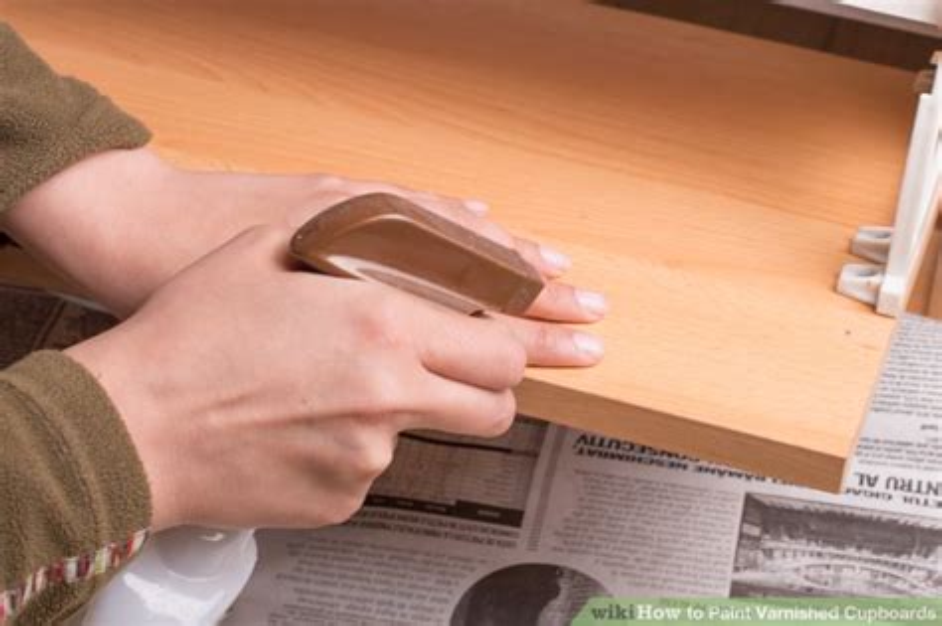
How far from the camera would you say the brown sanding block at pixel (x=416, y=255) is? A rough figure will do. 0.67 metres
